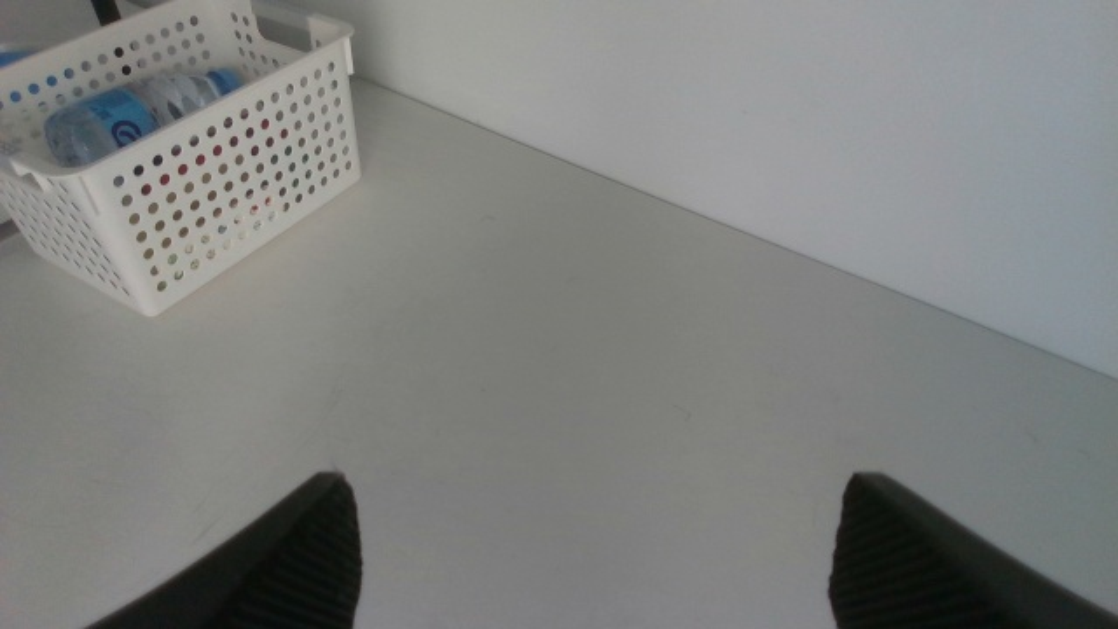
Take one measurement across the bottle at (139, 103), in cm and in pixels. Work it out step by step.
Real size ≈ 13.6 cm
Edge pixels: (52, 148), (197, 75)
Size in pixels = √((197 − 52)² + (148 − 75)²) = 162 px
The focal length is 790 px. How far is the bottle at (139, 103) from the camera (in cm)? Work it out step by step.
Distance = focal length × real size / size in pixels = 790 × 13.6 / 162 = 66.3 cm
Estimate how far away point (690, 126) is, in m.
0.663
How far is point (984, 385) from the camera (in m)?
0.567
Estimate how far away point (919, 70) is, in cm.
52.3
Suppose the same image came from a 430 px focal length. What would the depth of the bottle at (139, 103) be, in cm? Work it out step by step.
Distance = focal length × real size / size in pixels = 430 × 13.6 / 162 = 36.1 cm
